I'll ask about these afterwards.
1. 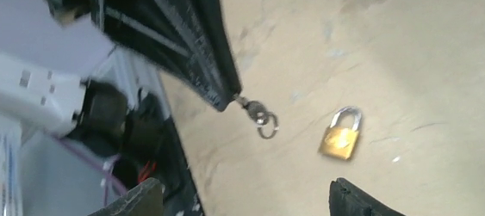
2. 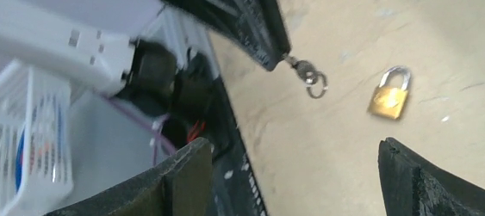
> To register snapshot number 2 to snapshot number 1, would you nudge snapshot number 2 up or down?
down
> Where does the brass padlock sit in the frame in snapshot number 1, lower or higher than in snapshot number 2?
lower
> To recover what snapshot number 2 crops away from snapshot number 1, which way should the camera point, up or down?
up
